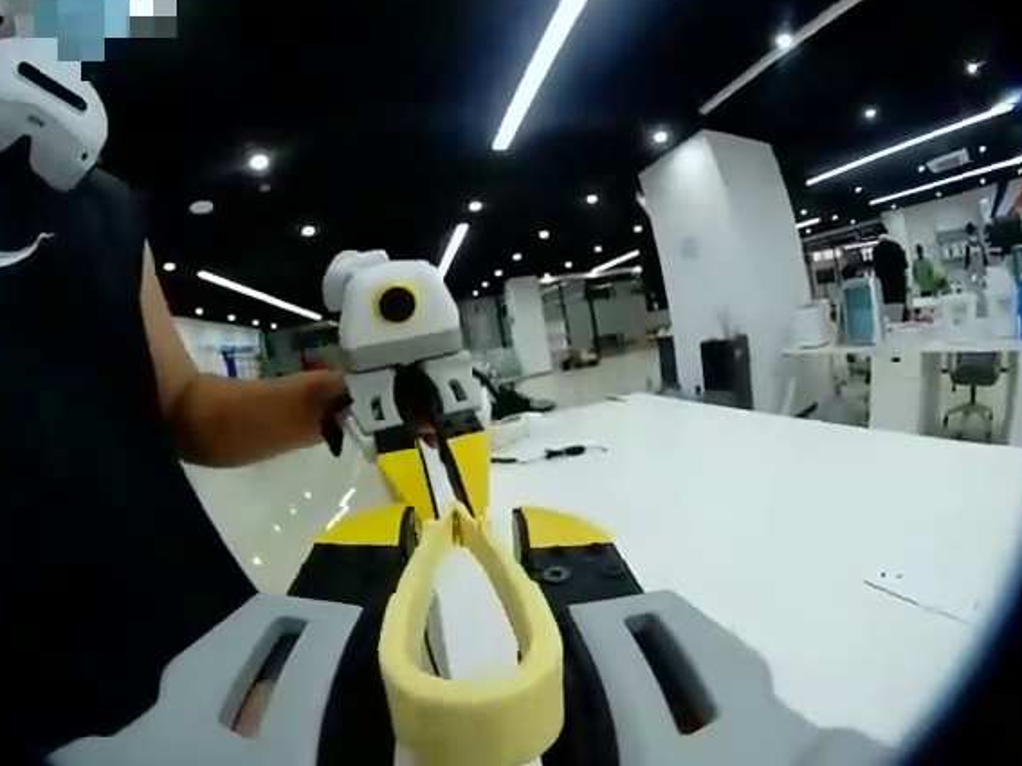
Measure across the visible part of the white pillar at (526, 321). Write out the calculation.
Physical size ≈ 156.5 cm
Edge pixels: (519, 277), (535, 373)
Apparent size = √((535 - 519)² + (373 - 277)²) = 97 px
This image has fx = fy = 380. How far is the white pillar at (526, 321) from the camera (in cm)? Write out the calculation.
Distance from the camera = focal length · physical size / apparent size = 380 · 156.5 / 97 = 613.1 cm
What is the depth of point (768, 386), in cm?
221.7
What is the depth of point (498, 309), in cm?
620.8
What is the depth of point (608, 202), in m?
4.153
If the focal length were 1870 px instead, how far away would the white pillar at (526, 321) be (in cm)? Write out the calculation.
Distance from the camera = focal length · physical size / apparent size = 1870 · 156.5 / 97 = 3017.1 cm
